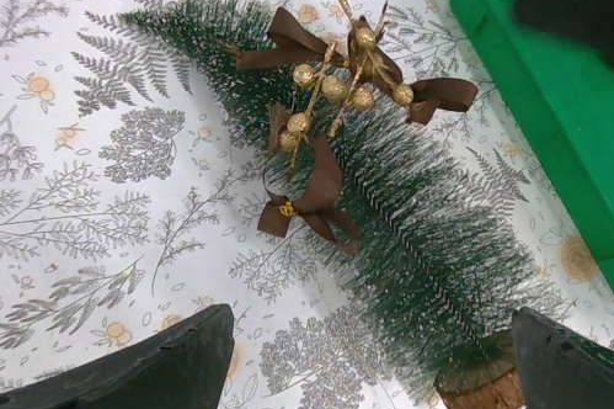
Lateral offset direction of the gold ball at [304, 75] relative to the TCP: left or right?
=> Pretty sure it's left.
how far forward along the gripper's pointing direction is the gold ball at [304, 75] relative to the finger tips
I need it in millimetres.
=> Around 186 millimetres to go.
